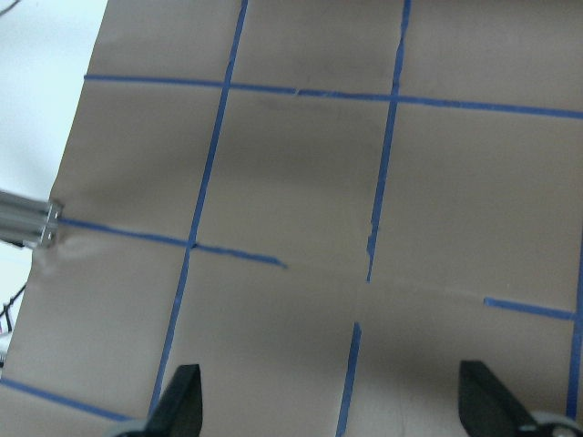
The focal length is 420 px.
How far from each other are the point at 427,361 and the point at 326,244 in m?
0.182

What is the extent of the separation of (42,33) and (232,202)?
556 mm

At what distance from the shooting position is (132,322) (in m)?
0.569

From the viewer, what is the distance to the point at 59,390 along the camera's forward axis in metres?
0.570

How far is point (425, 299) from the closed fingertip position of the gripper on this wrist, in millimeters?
374

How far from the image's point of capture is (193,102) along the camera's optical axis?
616 mm

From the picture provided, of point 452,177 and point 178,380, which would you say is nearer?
point 178,380

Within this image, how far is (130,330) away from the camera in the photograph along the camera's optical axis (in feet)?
1.861

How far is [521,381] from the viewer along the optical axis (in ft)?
1.536

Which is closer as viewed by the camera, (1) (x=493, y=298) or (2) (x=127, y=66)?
(1) (x=493, y=298)

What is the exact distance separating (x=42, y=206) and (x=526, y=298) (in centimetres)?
64.4

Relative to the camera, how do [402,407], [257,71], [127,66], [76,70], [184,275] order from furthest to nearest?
[76,70]
[127,66]
[257,71]
[184,275]
[402,407]

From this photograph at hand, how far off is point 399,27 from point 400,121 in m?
0.137

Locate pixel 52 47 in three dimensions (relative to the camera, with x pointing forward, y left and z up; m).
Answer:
(0.780, 0.448, 0.320)

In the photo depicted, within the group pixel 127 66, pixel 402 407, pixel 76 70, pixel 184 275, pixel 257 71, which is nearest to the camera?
pixel 402 407

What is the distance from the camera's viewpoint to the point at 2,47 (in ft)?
2.643

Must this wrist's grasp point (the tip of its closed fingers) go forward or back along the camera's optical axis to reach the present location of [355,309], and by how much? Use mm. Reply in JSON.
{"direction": "forward", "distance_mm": 356}

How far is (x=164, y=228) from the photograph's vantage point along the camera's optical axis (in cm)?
58.6

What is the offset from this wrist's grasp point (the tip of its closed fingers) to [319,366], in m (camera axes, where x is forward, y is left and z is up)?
(0.351, -0.018, -0.120)

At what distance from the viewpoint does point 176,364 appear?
546 mm

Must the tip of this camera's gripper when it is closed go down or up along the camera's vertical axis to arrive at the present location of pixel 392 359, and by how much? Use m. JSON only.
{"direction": "down", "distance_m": 0.106}

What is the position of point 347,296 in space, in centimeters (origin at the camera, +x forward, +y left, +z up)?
(52.1, -6.6, -9.4)

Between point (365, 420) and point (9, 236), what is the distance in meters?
0.519

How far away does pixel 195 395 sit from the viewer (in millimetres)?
138

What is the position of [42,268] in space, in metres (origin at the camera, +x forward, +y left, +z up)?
(0.612, 0.365, -0.070)

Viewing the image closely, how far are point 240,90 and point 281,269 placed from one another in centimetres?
26.4

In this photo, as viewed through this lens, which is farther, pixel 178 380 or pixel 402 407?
pixel 402 407
